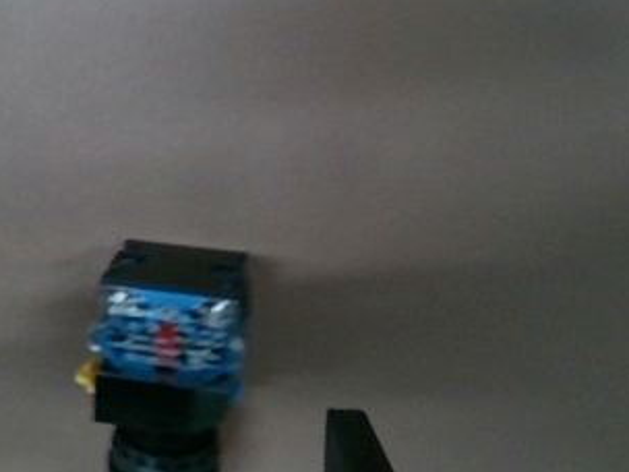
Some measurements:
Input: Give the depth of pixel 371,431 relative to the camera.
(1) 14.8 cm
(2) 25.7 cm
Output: (1) 14.8 cm
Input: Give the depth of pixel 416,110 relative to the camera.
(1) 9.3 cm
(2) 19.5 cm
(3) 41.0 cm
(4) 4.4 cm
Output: (2) 19.5 cm
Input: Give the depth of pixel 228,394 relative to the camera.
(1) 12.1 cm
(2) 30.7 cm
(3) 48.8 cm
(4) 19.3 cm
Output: (4) 19.3 cm
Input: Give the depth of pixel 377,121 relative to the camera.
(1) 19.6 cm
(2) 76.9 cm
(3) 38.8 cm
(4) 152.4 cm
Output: (1) 19.6 cm
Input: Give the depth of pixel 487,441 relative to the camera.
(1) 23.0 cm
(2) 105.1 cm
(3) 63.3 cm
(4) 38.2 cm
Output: (1) 23.0 cm
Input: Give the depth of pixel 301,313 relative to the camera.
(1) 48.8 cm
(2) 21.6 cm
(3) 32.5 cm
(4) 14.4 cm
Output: (2) 21.6 cm
